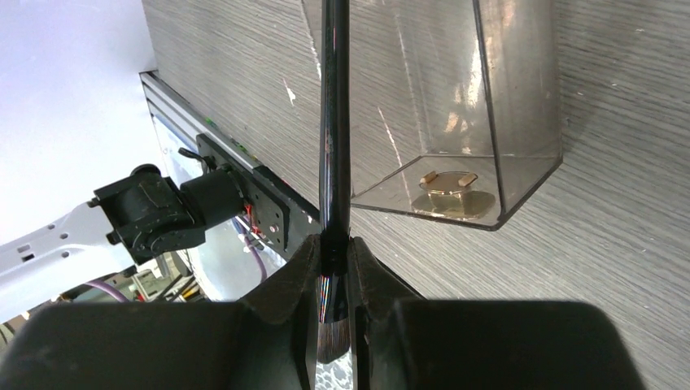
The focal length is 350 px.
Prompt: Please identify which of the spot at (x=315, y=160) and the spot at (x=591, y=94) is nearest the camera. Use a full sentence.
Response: For the spot at (x=315, y=160) versus the spot at (x=591, y=94), closer to the camera is the spot at (x=591, y=94).

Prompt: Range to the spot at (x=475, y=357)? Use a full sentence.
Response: The picture puts the spot at (x=475, y=357) at a depth of 3.1 centimeters.

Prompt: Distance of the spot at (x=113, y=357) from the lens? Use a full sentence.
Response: The spot at (x=113, y=357) lies at roughly 3.1 centimeters from the camera.

